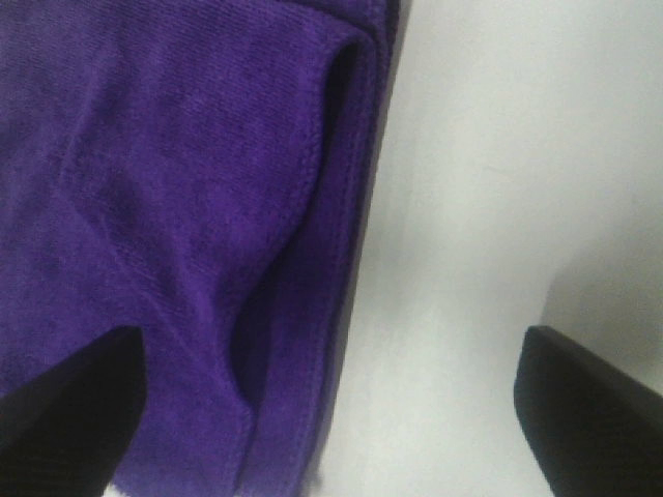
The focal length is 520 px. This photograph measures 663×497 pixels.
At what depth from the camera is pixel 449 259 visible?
0.439ft

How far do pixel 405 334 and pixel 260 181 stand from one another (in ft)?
0.198

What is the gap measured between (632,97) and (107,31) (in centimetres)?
15.6

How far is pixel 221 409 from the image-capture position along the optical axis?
165 mm

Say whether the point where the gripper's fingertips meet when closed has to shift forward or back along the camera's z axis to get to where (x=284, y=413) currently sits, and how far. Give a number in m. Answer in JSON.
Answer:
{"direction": "forward", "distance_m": 0.035}

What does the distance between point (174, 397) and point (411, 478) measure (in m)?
0.080

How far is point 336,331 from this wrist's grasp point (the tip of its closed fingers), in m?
0.029

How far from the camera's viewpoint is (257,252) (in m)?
0.152

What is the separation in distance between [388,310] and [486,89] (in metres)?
0.062

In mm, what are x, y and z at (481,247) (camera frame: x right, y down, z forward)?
(37, 4, 130)

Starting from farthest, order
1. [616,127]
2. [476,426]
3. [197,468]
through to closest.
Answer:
[197,468]
[476,426]
[616,127]

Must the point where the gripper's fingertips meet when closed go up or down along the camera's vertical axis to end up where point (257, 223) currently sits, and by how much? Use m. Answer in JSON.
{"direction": "up", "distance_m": 0.034}

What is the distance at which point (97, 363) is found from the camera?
96 mm

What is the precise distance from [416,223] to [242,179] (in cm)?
5.4

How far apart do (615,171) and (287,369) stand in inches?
3.92

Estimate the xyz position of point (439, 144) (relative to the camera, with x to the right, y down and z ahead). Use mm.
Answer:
(27, -22, 132)

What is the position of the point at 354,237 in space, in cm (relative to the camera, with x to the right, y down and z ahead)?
(0.6, 0.2, 14.5)

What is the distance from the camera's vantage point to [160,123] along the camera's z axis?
0.169m

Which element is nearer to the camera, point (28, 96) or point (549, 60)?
point (549, 60)

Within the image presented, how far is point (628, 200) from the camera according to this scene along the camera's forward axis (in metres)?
0.115

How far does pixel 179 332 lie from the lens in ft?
0.548

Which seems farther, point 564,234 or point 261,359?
point 261,359

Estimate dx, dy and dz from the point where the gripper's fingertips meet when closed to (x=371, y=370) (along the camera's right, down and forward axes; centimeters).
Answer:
(1.1, 0.9, 2.8)

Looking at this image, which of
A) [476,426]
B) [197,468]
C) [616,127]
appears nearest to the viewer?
[616,127]

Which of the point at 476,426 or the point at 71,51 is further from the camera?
the point at 71,51

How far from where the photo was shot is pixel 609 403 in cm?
8.8

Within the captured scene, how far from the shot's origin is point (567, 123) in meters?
0.119
